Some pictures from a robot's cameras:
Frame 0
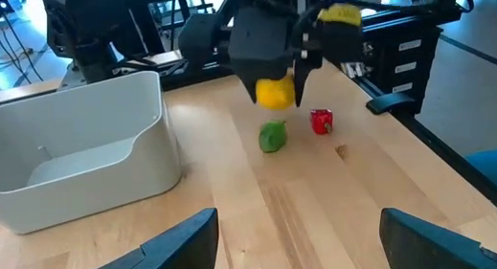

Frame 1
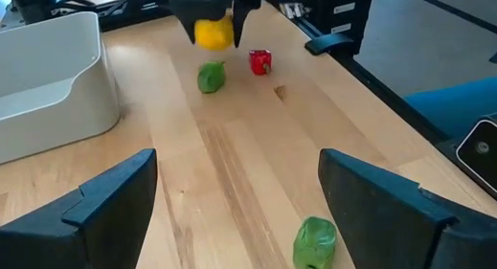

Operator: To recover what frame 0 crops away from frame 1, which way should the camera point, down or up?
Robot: down
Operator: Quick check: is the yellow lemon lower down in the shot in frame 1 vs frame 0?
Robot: no
